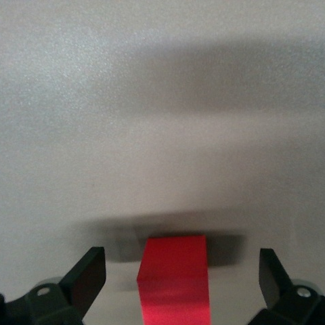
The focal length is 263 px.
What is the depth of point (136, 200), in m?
0.148
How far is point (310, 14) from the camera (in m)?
0.118
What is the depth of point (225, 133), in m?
0.136
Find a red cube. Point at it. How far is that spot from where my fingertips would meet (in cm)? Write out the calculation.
Where the fingertips would meet: pixel (181, 264), depth ≈ 16.4 cm
Red cube: pixel (174, 277), depth ≈ 12.3 cm
Ahead = object depth - fingertip depth = 12.3 - 16.4 = -4.1 cm
Right of the fingertips ≈ -0.1 cm
Down from the fingertips ≈ -0.9 cm
Total distance = sqrt(ahead^2 + right^2 + down^2) = sqrt((-4.1)^2 + (-0.1)^2 + (-0.9)^2) = 4.2 cm
